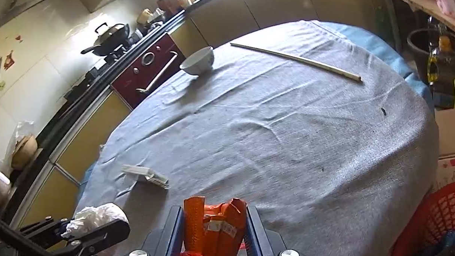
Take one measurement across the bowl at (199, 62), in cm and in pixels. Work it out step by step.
True span ≈ 9.8 cm
Edges: (184, 71), (213, 54)
Apparent span = √((213 - 184)² + (71 - 54)²) = 34 px
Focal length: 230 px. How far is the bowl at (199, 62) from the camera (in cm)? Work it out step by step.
Distance = focal length × true span / apparent span = 230 × 9.8 / 34 = 66.3 cm
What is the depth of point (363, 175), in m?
0.202
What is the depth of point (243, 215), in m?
0.111
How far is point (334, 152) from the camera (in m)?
0.250
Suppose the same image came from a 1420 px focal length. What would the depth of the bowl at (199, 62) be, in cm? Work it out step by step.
Distance = focal length × true span / apparent span = 1420 × 9.8 / 34 = 409.3 cm
